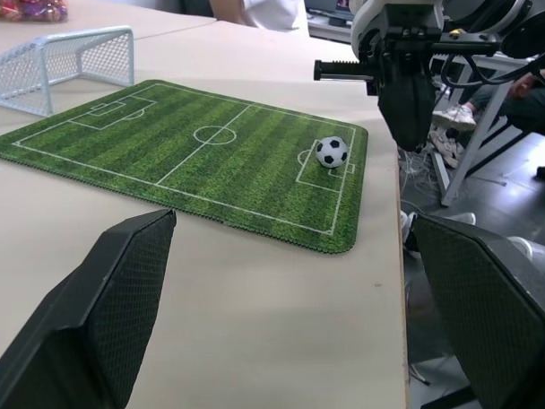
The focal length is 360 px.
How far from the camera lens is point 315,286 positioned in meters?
0.16

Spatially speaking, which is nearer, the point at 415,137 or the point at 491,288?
the point at 491,288

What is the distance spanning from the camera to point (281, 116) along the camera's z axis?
1.098 feet

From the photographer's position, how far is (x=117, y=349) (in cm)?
6.4

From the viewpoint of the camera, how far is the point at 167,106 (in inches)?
12.42

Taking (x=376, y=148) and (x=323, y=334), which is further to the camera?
(x=376, y=148)

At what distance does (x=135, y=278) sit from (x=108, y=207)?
0.13 metres

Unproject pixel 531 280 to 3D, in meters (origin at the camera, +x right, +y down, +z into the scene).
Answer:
(0.047, 0.014, 0.064)

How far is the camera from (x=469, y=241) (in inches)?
3.02

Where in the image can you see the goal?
(59, 65)

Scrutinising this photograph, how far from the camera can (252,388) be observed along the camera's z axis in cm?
11.9

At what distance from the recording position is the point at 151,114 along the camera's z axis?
0.29m

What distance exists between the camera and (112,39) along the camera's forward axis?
322 millimetres

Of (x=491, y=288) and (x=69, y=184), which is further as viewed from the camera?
(x=69, y=184)

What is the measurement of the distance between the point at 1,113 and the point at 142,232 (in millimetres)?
271

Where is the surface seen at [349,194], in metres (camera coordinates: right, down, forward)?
(0.050, -0.007, 0.233)

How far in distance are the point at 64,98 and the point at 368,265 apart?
288 millimetres

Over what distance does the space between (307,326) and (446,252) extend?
7.5cm

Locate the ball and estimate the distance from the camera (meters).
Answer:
[331,151], 0.253 meters
